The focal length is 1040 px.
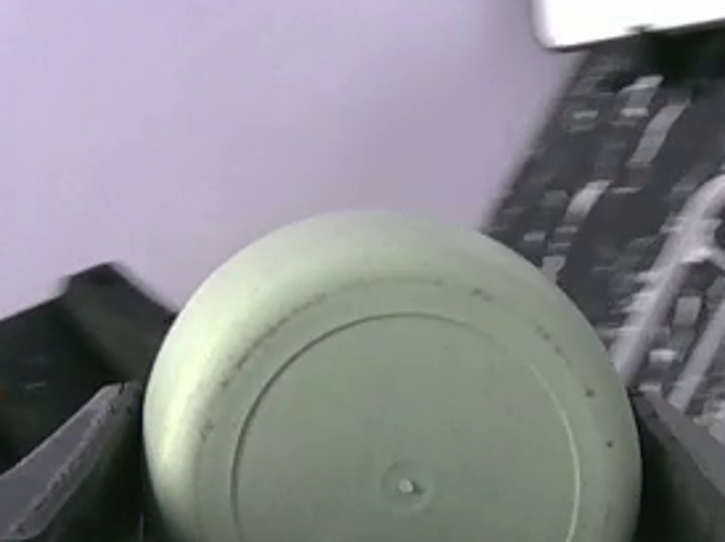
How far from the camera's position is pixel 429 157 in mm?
845

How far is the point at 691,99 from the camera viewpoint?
685 mm

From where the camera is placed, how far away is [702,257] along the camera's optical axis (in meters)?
0.599

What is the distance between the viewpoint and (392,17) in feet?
2.655

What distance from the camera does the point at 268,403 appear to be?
11.2cm

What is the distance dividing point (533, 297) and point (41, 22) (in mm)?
678

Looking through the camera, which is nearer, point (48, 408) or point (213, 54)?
point (48, 408)

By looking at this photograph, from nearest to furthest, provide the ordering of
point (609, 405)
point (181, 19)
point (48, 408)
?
point (609, 405), point (48, 408), point (181, 19)

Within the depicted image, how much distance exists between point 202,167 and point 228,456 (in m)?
0.686

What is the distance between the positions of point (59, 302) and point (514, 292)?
260 mm

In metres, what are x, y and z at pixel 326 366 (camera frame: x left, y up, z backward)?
(0.004, -0.010, -0.113)

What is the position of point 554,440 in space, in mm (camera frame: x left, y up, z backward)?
(-21, -19, -113)

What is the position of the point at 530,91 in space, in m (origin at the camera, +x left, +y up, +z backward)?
(-0.141, 0.150, -0.862)

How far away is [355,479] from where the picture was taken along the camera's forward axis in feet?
0.368

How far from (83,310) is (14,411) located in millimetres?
39

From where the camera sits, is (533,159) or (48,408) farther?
(533,159)

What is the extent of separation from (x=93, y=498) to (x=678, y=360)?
0.517 m

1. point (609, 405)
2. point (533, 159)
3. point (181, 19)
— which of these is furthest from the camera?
point (533, 159)

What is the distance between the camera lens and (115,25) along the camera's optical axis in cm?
74.1

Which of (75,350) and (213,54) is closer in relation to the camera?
(75,350)

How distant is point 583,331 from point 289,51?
696 millimetres

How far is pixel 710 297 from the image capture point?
1.913 feet

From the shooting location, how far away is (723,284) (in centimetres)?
57.9
